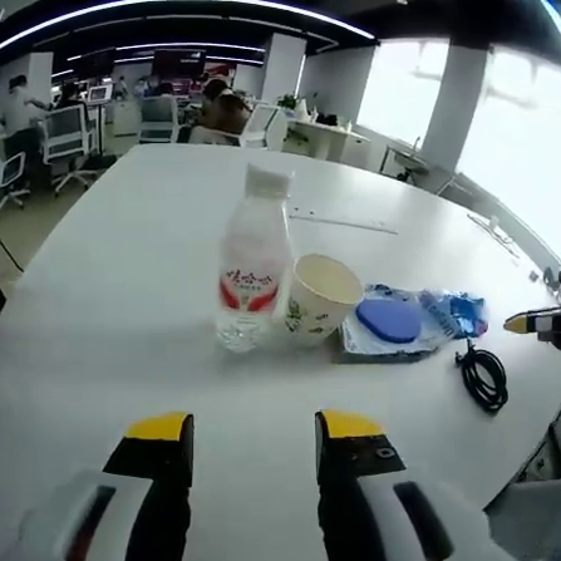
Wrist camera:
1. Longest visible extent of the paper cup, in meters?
The object referred to as the paper cup is roughly 0.088m long.
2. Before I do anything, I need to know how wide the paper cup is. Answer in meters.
To fit around the paper cup, the fingers should spread 0.061m.
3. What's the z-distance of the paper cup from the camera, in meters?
The distance between the camera and the paper cup comes out to 0.220m.
